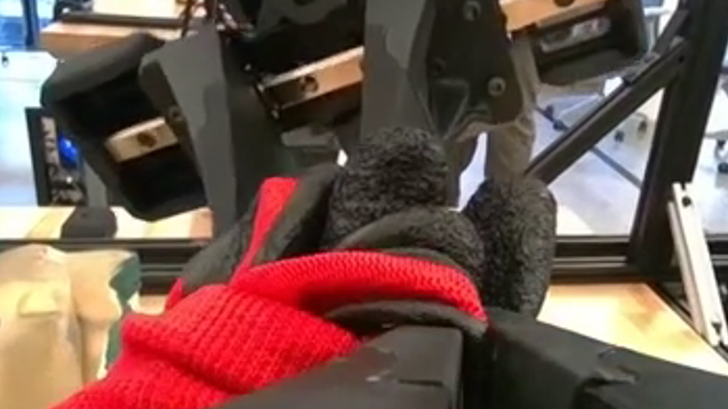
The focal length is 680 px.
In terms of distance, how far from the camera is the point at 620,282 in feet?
2.133

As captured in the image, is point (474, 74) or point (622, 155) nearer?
point (474, 74)

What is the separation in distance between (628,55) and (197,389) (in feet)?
0.530

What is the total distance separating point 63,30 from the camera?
174.4 centimetres

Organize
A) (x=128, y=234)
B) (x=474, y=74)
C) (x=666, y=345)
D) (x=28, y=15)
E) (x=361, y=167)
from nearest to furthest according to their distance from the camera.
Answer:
1. (x=361, y=167)
2. (x=474, y=74)
3. (x=666, y=345)
4. (x=128, y=234)
5. (x=28, y=15)

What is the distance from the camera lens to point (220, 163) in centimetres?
16.7

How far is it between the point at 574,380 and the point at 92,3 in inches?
83.47

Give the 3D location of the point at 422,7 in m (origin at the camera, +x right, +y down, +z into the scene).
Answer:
(0.014, -0.046, 0.160)

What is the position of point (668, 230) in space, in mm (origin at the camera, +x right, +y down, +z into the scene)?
(290, 25, 625)

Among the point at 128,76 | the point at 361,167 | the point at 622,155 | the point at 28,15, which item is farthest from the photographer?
the point at 28,15

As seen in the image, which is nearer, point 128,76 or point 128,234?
point 128,76

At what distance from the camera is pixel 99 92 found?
0.217 meters

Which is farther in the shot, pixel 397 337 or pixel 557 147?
pixel 557 147

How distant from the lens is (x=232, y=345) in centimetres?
9.5

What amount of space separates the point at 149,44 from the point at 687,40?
497mm

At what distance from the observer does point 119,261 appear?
0.352 m

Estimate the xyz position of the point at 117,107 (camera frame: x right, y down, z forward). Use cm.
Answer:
(-7.8, -3.1, 22.0)

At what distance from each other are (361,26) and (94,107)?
9.0 cm

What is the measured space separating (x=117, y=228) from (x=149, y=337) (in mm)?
632

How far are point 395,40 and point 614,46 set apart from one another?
0.260 ft

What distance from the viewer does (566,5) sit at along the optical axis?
0.620 feet

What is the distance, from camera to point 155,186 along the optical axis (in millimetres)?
236

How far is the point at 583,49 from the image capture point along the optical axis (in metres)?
0.199
